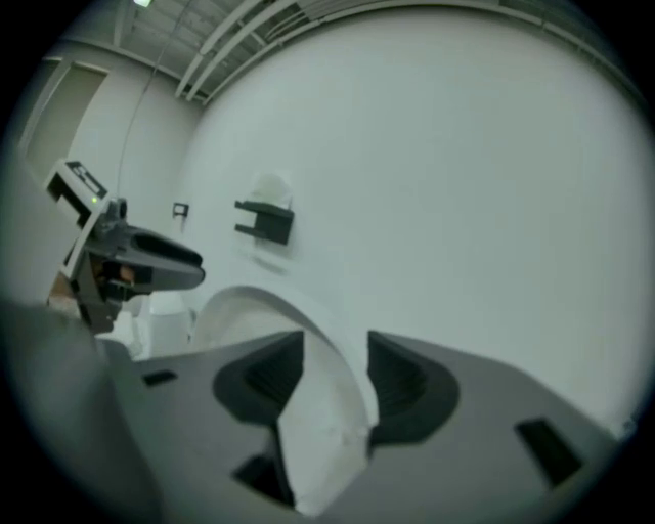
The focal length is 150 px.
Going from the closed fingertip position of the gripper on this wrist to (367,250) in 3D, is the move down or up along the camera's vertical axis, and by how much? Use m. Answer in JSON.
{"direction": "up", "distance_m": 0.069}

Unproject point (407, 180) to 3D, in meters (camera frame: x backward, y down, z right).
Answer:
(-0.288, -0.164, 0.165)

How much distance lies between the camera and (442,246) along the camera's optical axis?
0.26 metres

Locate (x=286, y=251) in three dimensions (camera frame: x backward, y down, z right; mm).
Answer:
(-432, -18, -127)

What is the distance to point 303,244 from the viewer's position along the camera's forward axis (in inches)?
15.88

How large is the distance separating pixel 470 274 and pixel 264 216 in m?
0.56

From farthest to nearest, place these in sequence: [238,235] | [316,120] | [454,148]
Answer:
1. [238,235]
2. [316,120]
3. [454,148]

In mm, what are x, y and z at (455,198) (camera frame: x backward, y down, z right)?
(-245, -118, 249)

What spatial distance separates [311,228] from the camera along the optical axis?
1.290 ft

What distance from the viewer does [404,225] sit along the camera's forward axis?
29.3 cm

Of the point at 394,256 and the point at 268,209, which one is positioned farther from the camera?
the point at 268,209

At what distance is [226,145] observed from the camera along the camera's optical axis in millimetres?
680

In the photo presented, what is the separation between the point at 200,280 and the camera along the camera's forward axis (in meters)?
0.14

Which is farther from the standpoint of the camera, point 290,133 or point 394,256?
point 290,133

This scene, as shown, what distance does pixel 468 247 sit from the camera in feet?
0.77

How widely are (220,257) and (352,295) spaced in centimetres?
62.3

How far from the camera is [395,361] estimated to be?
66mm

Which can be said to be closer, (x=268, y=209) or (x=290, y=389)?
(x=290, y=389)

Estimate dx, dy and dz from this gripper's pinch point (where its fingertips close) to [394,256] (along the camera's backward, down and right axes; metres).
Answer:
(-0.195, -0.055, 0.138)

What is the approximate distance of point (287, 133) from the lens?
0.45 m

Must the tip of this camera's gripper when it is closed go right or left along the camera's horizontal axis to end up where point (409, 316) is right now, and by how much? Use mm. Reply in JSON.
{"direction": "right", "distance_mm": 170}

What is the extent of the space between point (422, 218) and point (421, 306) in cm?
17.6

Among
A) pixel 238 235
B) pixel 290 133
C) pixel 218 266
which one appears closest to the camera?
pixel 290 133

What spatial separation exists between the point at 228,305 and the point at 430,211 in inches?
16.09

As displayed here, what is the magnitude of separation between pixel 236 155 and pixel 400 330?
94.4 cm

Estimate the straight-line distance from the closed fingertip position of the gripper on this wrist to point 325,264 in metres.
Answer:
0.27

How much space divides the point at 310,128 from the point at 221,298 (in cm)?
52.9
